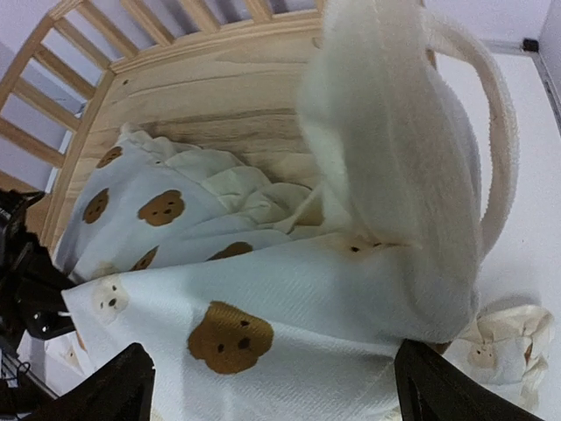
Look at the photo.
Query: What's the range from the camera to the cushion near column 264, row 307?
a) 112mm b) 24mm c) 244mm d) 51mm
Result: a
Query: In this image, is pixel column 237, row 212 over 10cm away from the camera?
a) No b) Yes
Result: b
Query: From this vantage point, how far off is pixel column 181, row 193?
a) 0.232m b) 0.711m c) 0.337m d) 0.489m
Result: a
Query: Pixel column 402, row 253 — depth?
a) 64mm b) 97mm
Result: b
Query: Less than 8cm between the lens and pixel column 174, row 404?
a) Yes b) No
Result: b
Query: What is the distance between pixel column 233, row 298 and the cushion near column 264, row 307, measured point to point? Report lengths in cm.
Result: 1.5cm
